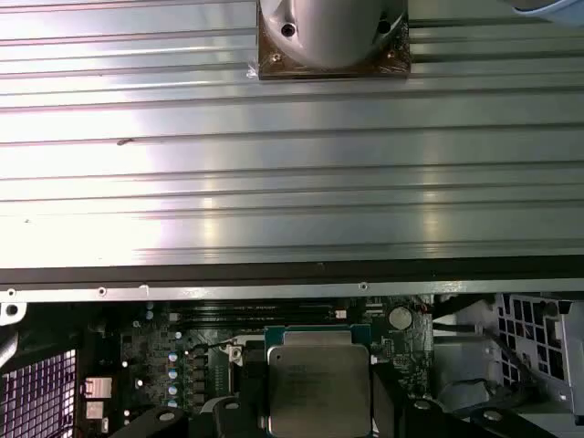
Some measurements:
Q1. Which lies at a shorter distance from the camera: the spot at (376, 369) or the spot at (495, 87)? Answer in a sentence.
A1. In the comparison between the spot at (376, 369) and the spot at (495, 87), the closer to the camera is the spot at (376, 369).

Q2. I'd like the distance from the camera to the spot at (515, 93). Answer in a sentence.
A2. The range from the camera to the spot at (515, 93) is 37.2 centimetres.

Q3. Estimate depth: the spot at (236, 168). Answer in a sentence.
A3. The distance from the camera to the spot at (236, 168) is 37.6 centimetres.

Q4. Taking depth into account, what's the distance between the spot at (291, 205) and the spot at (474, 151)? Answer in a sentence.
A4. The straight-line distance between the spot at (291, 205) and the spot at (474, 151) is 19.5 centimetres.

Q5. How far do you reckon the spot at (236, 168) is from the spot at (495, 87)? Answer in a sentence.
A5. The segment joining the spot at (236, 168) and the spot at (495, 87) has a length of 28.3 centimetres.

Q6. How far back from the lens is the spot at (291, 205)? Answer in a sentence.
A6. The spot at (291, 205) lies at roughly 37.1 centimetres from the camera.

